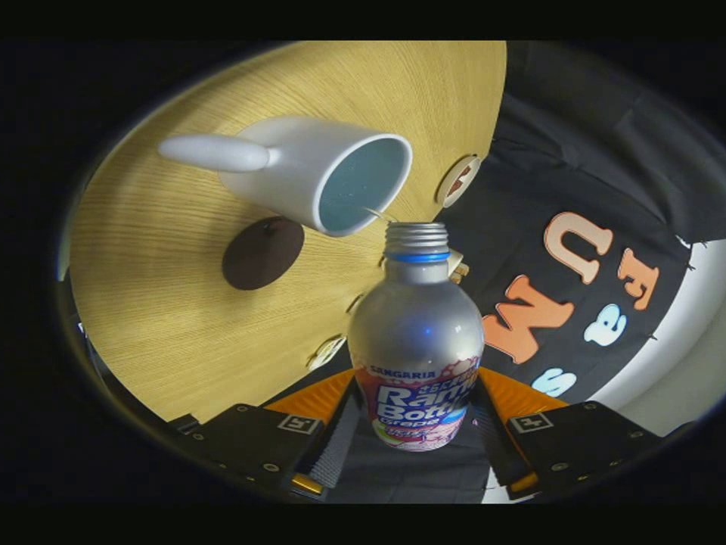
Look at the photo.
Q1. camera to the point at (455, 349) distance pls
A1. The depth is 89 millimeters.

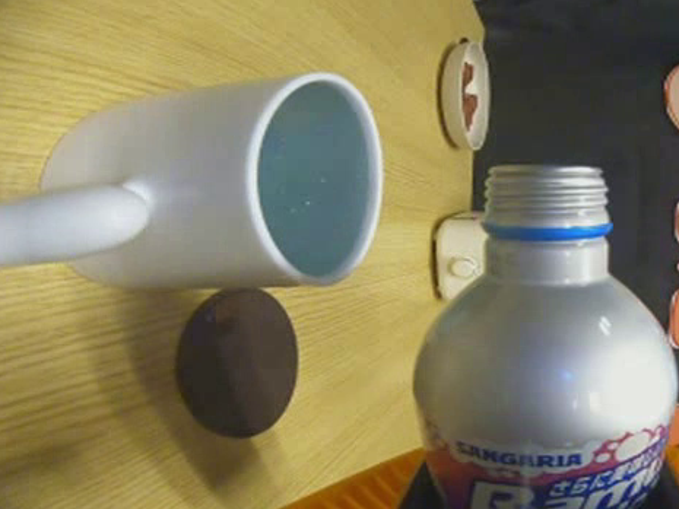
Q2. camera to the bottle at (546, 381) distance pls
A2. The depth is 82 millimeters.

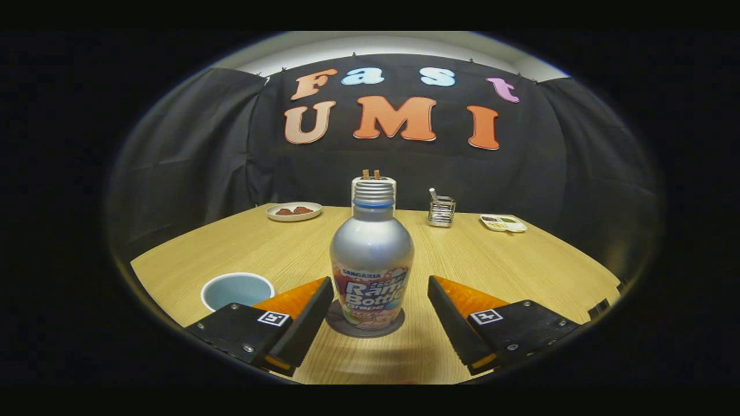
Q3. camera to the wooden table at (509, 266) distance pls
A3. The depth is 316 millimeters.

